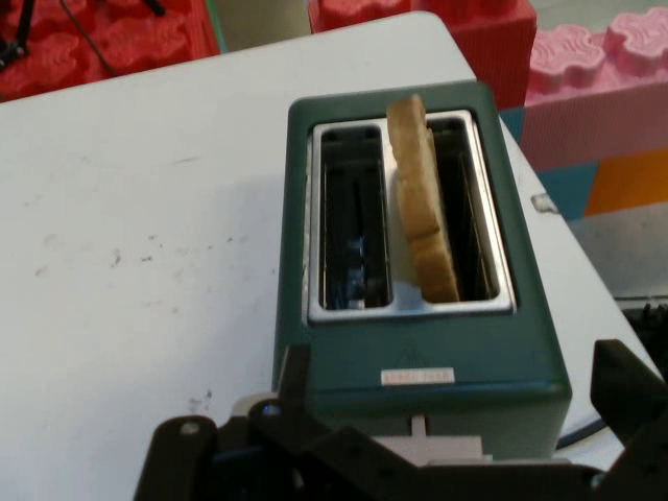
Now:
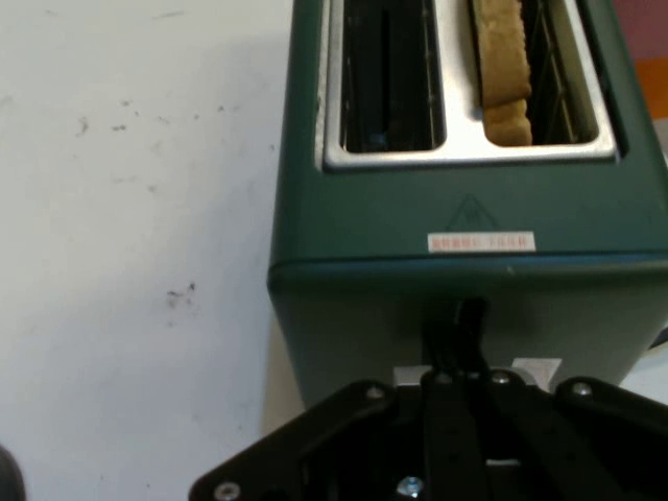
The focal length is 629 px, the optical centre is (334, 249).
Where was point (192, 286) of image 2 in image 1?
[209, 394]
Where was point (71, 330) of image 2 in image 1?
[110, 435]
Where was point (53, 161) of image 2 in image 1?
[92, 289]
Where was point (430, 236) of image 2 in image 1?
[383, 372]
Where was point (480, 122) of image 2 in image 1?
[415, 285]
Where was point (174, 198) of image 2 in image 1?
[193, 318]
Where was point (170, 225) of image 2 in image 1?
[190, 342]
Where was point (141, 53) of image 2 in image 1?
[163, 194]
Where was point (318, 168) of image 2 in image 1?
[304, 321]
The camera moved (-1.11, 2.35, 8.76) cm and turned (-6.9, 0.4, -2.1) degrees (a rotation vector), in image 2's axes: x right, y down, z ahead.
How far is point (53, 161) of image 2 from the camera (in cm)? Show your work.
In image 1: (92, 289)
Lens distortion: small
With the camera's turn undone = (92, 289) rotated by (6.9, -0.4, 2.1) degrees = (87, 204)
Parallax in y = 204 − 161 = 43 px
Pixels from centre = 204 − 249 = -45 px
Depth = (focal length × move down − pixels from centre × move ahead) ÷ parallax = (629 × 2.35 − (-45) × 8.76) ÷ 43 = (1478.15 − (-394.2)) ÷ 43 = 1872.35 ÷ 43 = 43.5 cm
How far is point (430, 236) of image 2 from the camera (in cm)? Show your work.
In image 1: (383, 372)
Lens distortion: small
With the camera's turn undone = (383, 372) rotated by (6.9, -0.4, 2.1) degrees = (375, 296)
Parallax in y = 296 − 236 = 60 px
Pixels from centre = 296 − 249 = 47 px
Depth = (focal length × move down − pixels from centre × move ahead) ÷ parallax = (629 × 2.35 − 47 × 8.76) ÷ 60 = (1478.15 − 411.72) ÷ 60 = 1066.43 ÷ 60 = 17.8 cm
